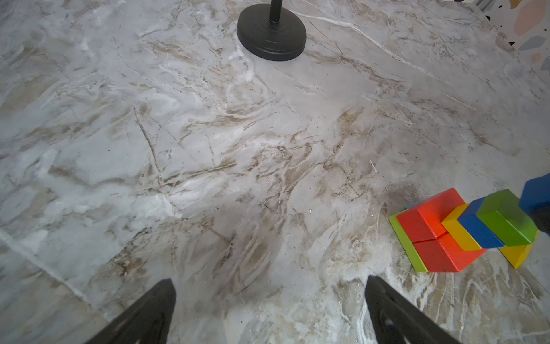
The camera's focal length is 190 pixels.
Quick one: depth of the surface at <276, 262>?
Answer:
approx. 19.5 centimetres
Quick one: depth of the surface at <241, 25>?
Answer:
approx. 30.3 centimetres
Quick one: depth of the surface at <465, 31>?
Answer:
approx. 44.2 centimetres
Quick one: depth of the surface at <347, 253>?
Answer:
approx. 21.0 centimetres
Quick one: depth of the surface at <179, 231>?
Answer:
approx. 19.2 centimetres
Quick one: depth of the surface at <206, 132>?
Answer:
approx. 23.7 centimetres
